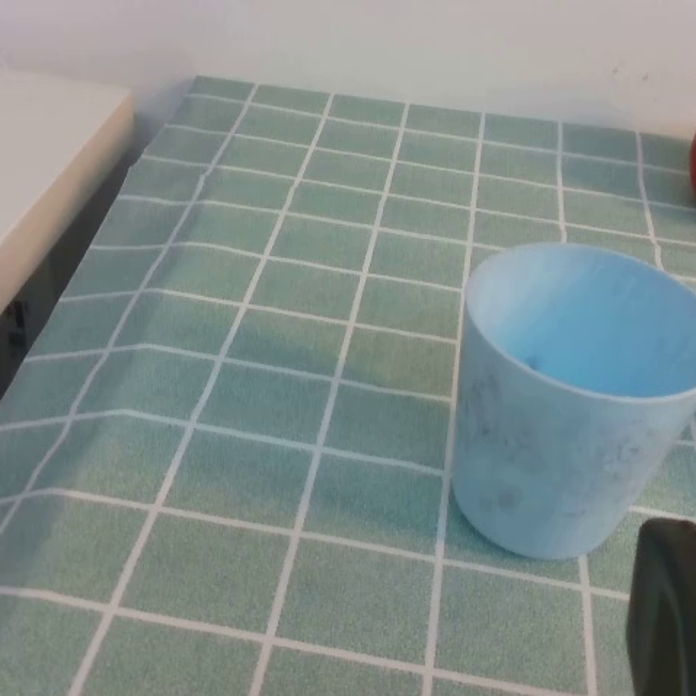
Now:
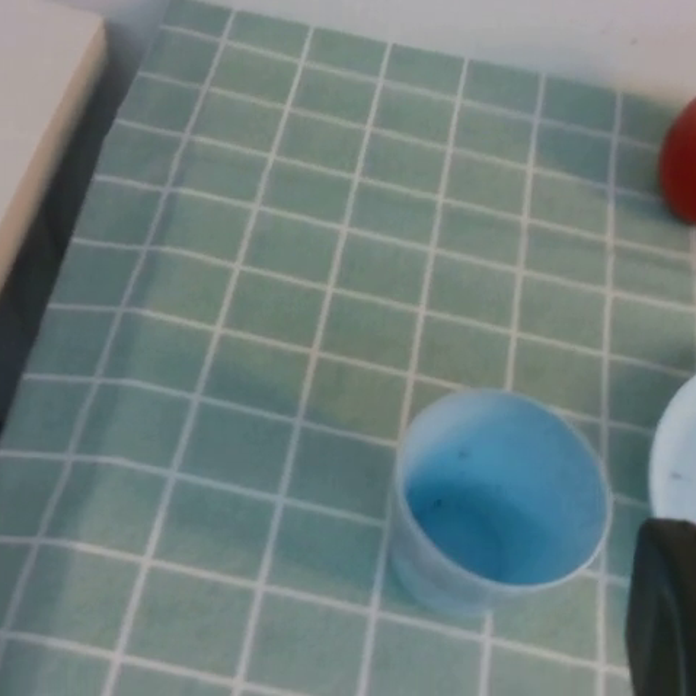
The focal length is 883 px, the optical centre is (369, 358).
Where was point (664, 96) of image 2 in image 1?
[681, 133]
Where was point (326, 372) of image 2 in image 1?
[365, 339]
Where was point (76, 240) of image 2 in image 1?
[94, 248]
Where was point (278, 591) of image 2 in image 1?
[319, 539]
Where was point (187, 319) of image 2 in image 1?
[209, 298]
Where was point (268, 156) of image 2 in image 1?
[294, 179]
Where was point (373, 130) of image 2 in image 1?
[398, 161]
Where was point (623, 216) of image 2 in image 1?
[662, 221]
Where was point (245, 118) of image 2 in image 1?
[269, 153]
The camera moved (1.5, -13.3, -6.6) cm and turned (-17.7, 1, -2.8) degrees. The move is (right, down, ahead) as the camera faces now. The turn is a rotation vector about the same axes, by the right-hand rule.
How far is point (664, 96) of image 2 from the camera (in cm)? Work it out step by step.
Match in image 1: (681, 133)
Lens distortion: small
With the camera's turn undone = (681, 133) rotated by (17.7, -1, 2.8) degrees = (725, -172)
Disparity in y = -172 − 96 = -268 px
Pixels from centre = -172 − 358 = -530 px
Depth = (focal length × move down − pixels from centre × move ahead) ÷ disparity = (883 × (-13.3) − (-530) × (-6.6)) ÷ (-268) = (-11743.9 − 3498) ÷ (-268) = -15241.9 ÷ (-268) = 56.9 cm
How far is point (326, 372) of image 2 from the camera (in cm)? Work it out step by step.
Match in image 1: (365, 339)
Lens distortion: small
With the camera's turn undone = (365, 339) rotated by (17.7, -1, 2.8) degrees = (357, 55)
Disparity in y = 55 − 372 = -317 px
Pixels from centre = 55 − 358 = -303 px
Depth = (focal length × move down − pixels from centre × move ahead) ÷ disparity = (883 × (-13.3) − (-303) × (-6.6)) ÷ (-317) = (-11743.9 − 1999.8) ÷ (-317) = -13743.7 ÷ (-317) = 43.4 cm
